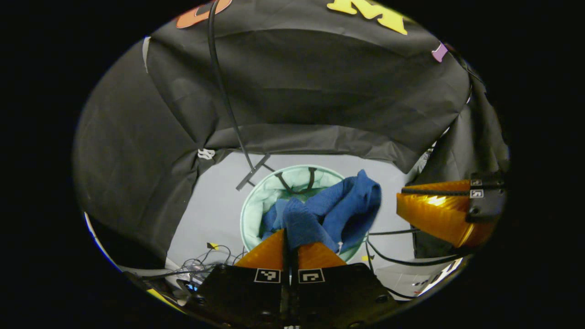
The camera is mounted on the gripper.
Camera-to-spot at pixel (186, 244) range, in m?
0.582 m.
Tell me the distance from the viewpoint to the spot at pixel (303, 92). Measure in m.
0.517 m.
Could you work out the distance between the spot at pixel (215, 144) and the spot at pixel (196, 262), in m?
0.838 m.
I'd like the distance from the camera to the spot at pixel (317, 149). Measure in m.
0.877 m.
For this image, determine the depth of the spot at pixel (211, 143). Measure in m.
0.808 m.
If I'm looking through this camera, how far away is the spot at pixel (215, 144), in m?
0.828 m.
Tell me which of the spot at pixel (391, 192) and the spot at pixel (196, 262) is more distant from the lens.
The spot at pixel (391, 192).
